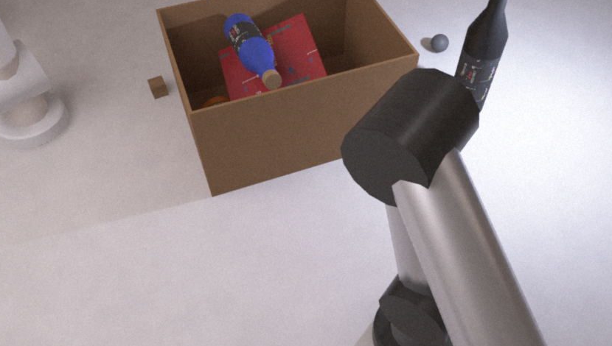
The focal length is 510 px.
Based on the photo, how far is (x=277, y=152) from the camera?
92.7 cm

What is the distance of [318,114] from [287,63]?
0.151 metres

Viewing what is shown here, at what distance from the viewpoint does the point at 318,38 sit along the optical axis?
1.144m

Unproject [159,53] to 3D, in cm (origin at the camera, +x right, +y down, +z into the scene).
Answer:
(-35.4, -29.0, 122.4)

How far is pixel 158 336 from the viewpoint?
0.791 metres

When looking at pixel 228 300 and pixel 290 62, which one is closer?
pixel 228 300

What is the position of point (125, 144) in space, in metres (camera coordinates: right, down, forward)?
(-0.371, -0.058, 1.042)

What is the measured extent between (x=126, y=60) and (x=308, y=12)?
0.458m

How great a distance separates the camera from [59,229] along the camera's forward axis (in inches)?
36.10

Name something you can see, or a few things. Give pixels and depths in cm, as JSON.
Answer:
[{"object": "block", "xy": [158, 87], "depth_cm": 110.5}, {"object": "ball", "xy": [439, 43], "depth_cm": 117.9}, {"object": "bottle", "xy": [252, 48], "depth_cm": 89.0}]

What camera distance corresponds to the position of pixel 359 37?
3.555 feet

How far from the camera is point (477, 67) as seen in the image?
97.5 cm

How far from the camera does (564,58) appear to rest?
1.191 m

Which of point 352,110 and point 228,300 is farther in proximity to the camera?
point 352,110

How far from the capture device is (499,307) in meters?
0.410

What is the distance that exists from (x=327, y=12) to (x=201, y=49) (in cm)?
28.2

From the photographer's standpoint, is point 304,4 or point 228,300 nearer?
point 228,300

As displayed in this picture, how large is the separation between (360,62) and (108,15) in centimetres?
68.9
